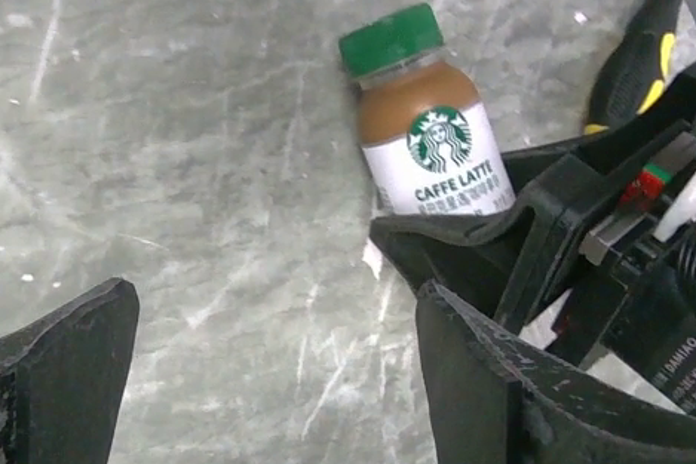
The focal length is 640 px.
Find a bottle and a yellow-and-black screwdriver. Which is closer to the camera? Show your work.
Bottle: at (426, 135), depth ≈ 24.4 cm
Yellow-and-black screwdriver: at (628, 88), depth ≈ 30.2 cm
Comparison: 24.4 < 30.2
Closer to the camera: bottle
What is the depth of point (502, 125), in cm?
31.2
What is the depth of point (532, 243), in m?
0.174
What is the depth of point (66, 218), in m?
0.253
